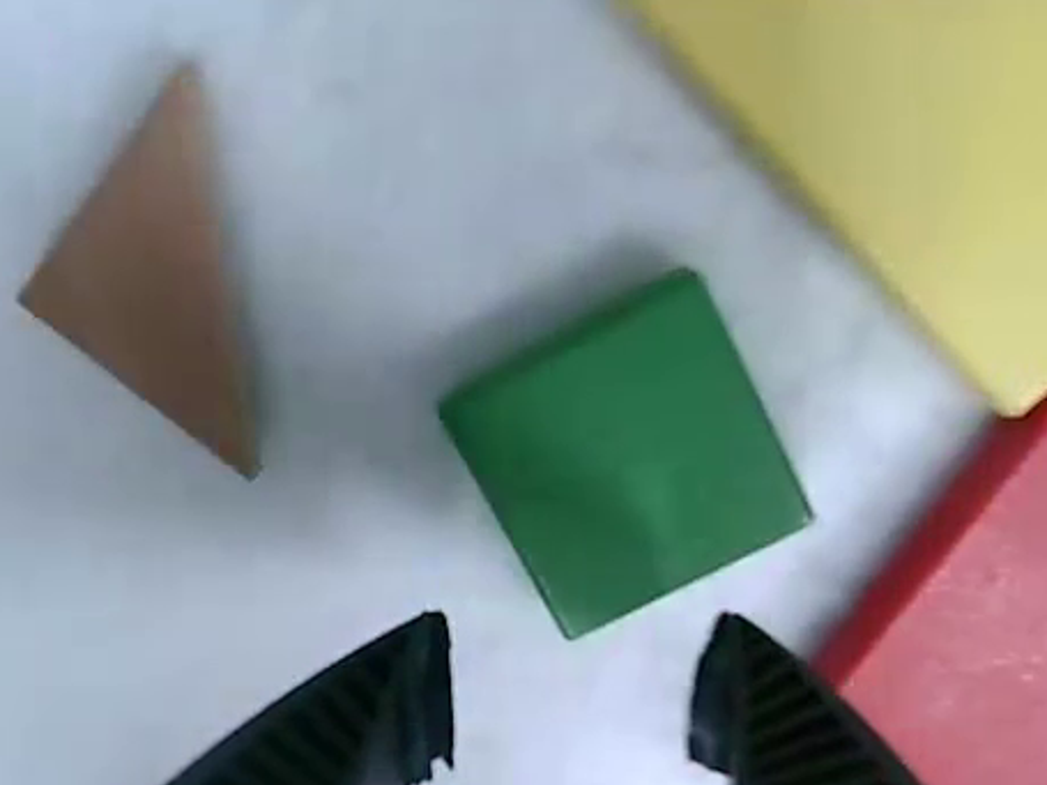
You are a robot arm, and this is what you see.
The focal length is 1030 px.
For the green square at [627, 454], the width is 0.036 m.
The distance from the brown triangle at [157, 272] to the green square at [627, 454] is 0.059 m.
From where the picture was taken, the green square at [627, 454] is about 0.128 m away.
